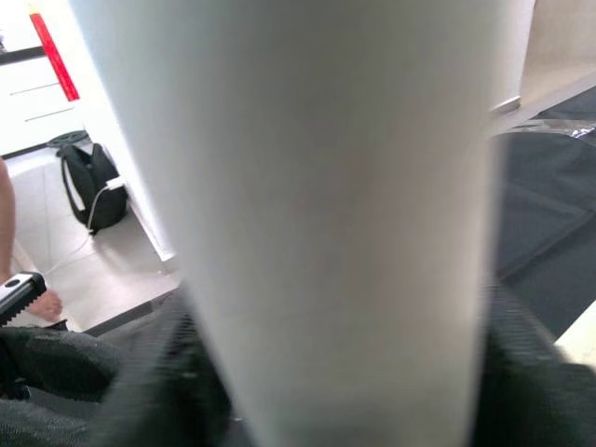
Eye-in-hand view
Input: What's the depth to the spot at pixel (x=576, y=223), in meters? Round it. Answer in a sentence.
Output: The distance between the lens and the spot at pixel (x=576, y=223) is 0.29 m.
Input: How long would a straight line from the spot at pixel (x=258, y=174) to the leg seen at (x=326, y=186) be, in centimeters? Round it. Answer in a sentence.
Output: Measured in 3D, the distance from the spot at pixel (x=258, y=174) to the leg seen at (x=326, y=186) is 1 cm.
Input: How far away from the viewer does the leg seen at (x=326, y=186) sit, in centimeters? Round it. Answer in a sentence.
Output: The estimated depth of the leg seen at (x=326, y=186) from the camera is 5 cm.
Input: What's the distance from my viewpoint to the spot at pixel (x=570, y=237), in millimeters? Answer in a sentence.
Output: Looking through the camera, the spot at pixel (x=570, y=237) is about 281 mm away.
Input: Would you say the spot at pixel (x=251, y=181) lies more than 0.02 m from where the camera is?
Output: yes
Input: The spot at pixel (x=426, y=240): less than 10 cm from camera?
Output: yes
